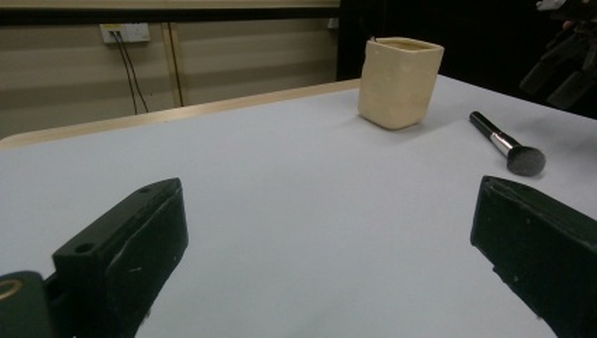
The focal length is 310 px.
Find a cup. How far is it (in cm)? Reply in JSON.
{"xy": [400, 80], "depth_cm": 38.6}
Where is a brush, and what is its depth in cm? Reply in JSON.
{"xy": [508, 144], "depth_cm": 37.5}
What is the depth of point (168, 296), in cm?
19.8
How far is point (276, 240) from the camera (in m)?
0.245
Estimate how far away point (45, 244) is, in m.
0.229
